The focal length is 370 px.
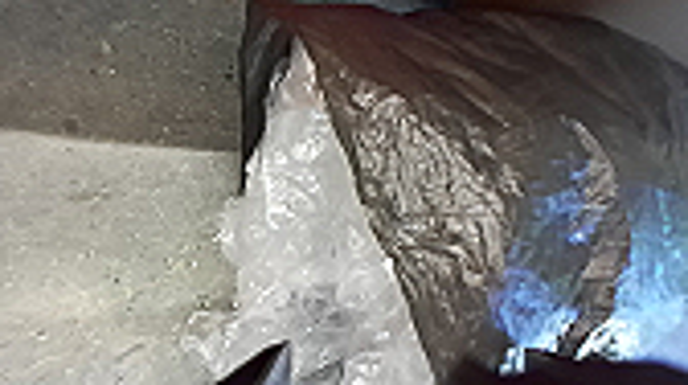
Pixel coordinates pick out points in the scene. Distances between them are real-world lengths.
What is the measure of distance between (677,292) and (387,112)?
0.524 ft

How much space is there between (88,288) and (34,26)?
18.6 centimetres

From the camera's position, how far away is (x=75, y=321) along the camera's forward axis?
0.261 m

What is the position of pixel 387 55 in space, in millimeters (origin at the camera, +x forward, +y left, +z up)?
(143, -17, 53)

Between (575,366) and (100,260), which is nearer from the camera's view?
(575,366)

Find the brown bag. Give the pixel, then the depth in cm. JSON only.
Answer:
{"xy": [432, 178], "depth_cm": 12.9}

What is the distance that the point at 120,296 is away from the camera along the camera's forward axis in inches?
10.69

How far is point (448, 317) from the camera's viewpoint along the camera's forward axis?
11.6 centimetres

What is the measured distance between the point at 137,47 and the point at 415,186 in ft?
0.847

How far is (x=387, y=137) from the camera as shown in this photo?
0.446ft

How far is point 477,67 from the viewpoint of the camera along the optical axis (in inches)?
5.84

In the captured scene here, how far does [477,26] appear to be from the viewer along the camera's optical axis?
0.571 feet

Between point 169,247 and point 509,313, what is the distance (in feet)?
0.804

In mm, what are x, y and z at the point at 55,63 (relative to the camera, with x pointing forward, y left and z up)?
(259, 202, 90)

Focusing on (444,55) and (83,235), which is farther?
(83,235)

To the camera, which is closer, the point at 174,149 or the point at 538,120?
the point at 538,120

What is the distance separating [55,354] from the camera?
256 mm

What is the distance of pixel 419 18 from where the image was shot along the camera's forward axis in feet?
0.551
